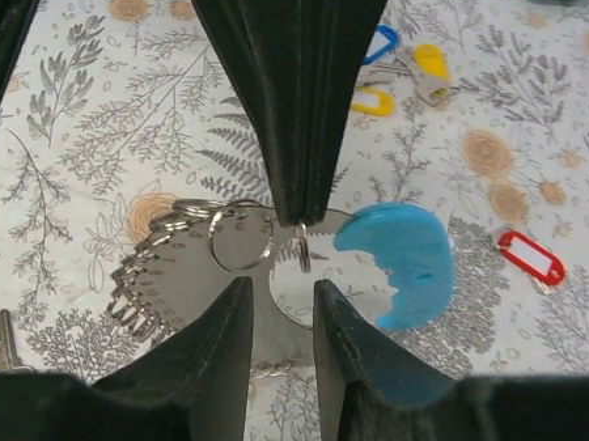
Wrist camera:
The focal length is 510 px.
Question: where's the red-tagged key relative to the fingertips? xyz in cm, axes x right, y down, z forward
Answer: (15.6, -0.5, 19.1)

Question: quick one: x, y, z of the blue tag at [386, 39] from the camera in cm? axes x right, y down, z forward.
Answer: (8.0, -14.7, 39.8)

